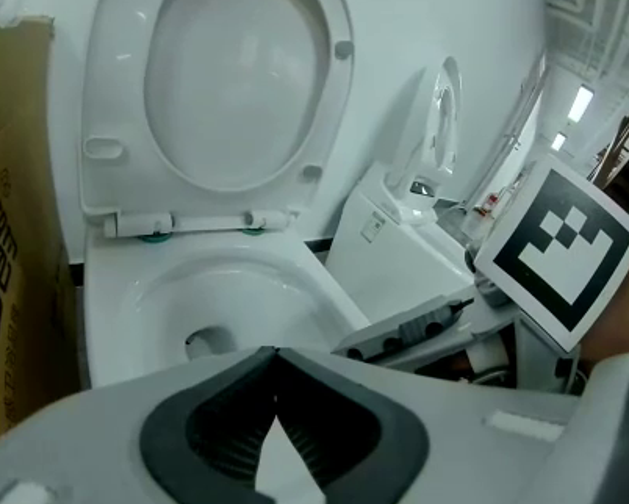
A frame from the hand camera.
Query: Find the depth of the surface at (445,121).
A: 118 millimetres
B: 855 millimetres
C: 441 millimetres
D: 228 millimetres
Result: B
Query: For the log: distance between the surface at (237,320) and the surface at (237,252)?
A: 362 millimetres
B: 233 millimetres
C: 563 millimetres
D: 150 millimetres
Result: D
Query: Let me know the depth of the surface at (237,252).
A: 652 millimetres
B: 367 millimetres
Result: B
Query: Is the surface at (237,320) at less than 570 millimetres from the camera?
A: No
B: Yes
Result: B
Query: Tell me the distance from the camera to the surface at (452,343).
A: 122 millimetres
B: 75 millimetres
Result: A
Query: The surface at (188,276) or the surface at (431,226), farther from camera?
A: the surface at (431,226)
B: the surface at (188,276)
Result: A
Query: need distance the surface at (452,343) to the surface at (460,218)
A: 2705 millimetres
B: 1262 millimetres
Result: A
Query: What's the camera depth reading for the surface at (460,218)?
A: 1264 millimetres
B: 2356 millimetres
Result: B
